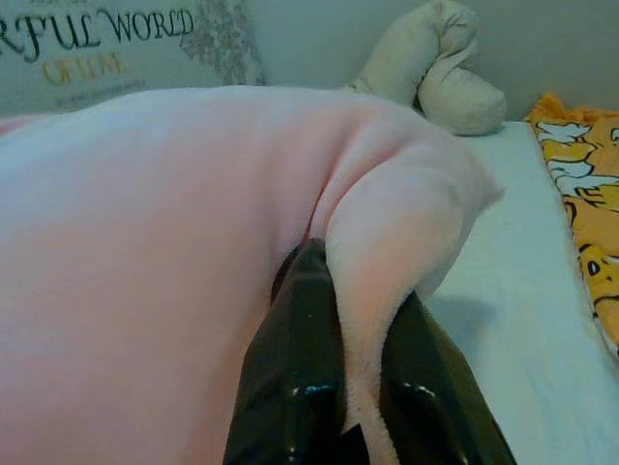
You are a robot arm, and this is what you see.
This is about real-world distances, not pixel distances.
Q1. Compute the norm of the vector from the point at <578, 142> to the point at <332, 296>. Tell me briefly.
A1. Just about 94.7 cm.

Q2. Can you tell me which is farther away, the point at <332, 296> or the point at <578, 142>? Answer in a sentence.
A2. I think the point at <578, 142>.

Q3. Report the depth value at the point at <91, 74>. Tell me briefly.
A3. 75.6 cm from the camera.

Q4. What's the camera's distance to the point at <252, 187>? Tell me briefly.
A4. 11.1 cm, roughly.

Q5. What distance is there between the point at <91, 74> and the point at <523, 332>? Answer in a sentence.
A5. I'd say 83.4 cm.

Q6. For this image, determine the depth of the point at <106, 337>. Tell me briefly.
A6. Somewhere near 7.5 cm.

Q7. What distance separates the point at <523, 332> from the camera? Tell me briefly.
A7. Looks like 36.8 cm.

